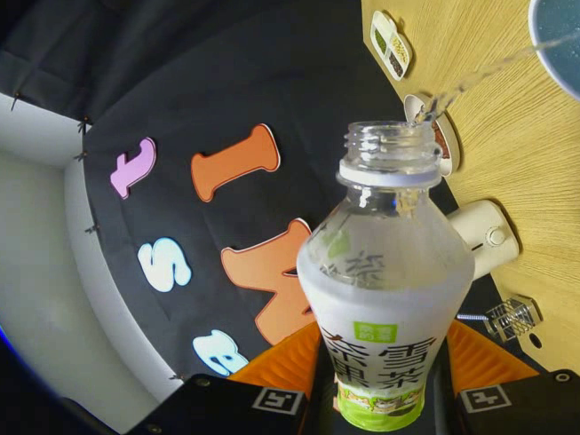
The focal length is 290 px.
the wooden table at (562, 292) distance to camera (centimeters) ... 31.2
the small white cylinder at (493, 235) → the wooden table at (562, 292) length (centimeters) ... 18.4
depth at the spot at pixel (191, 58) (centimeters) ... 97.0
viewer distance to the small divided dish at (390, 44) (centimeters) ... 49.7
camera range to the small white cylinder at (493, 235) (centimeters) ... 38.3
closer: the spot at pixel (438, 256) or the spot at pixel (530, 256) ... spot at pixel (438, 256)
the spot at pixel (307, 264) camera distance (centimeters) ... 9.0
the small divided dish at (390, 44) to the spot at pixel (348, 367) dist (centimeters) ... 65.8
